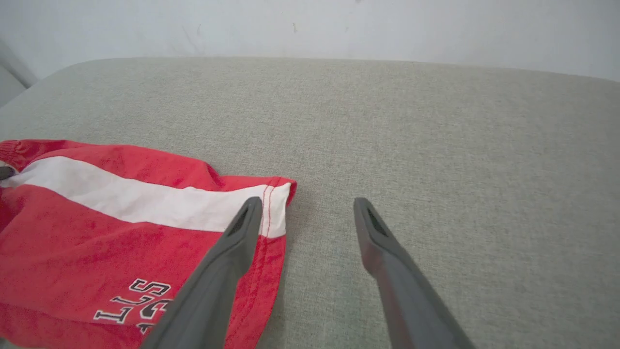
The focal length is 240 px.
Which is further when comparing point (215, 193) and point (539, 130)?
point (539, 130)

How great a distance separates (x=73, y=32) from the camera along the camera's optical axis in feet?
1.981

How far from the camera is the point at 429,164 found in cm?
20.5

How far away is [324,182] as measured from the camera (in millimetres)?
201

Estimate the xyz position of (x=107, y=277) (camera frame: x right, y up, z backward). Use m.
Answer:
(-0.139, -0.059, -0.158)

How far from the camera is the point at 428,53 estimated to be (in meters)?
0.451

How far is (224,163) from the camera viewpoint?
0.222 m

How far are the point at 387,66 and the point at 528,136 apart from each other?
0.611ft

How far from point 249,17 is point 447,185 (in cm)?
51.2

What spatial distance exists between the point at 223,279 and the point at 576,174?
280mm

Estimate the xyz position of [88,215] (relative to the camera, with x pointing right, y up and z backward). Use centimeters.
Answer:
(-17.6, -1.9, -18.3)

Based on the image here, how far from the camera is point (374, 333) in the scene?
142 millimetres

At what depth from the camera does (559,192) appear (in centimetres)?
18.2

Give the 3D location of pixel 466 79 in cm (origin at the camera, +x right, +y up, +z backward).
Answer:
(19.0, 13.7, -28.7)

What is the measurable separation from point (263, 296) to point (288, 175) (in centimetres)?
10.0

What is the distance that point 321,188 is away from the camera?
0.197 meters

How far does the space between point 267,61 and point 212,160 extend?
215mm

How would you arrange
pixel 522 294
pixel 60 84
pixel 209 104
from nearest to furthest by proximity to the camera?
pixel 522 294, pixel 209 104, pixel 60 84

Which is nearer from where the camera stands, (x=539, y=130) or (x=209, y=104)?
(x=539, y=130)

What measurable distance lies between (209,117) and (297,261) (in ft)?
0.650

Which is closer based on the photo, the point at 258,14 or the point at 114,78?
the point at 114,78

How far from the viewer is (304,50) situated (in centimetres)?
50.6

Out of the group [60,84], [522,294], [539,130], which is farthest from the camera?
[60,84]
